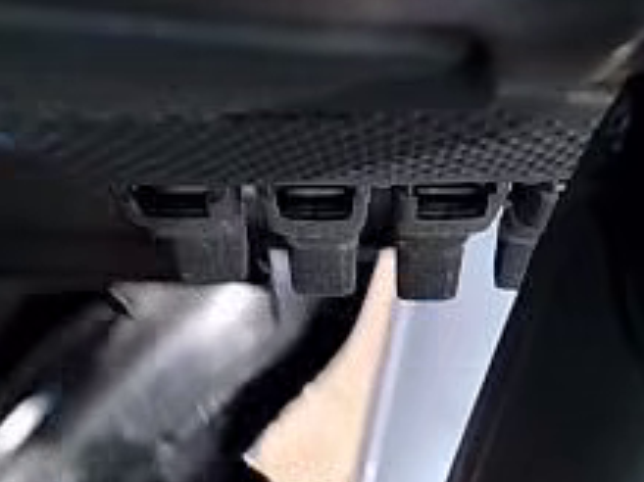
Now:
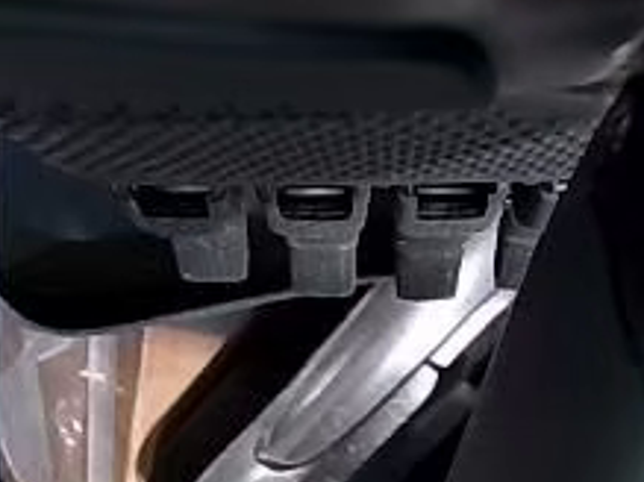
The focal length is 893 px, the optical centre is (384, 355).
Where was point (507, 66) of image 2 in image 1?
on the gripper
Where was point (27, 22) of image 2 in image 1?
on the gripper
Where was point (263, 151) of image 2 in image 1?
on the gripper
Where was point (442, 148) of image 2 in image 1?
on the gripper
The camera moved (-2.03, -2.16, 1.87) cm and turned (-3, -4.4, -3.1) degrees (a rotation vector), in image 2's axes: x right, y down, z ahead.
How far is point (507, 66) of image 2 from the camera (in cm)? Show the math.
Same point in image 1: it moves with the camera, so can't triangulate
Estimated depth ≈ 5.7 cm
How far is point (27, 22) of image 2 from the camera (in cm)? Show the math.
Same point in image 1: it moves with the camera, so can't triangulate
Estimated depth ≈ 5.4 cm
